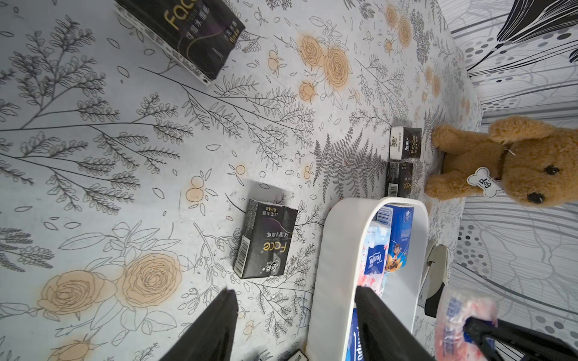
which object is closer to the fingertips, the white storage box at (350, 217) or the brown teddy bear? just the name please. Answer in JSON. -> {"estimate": "white storage box"}
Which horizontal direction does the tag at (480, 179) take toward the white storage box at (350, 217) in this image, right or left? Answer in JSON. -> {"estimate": "left"}
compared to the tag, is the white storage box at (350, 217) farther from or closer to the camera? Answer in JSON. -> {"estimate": "closer"}
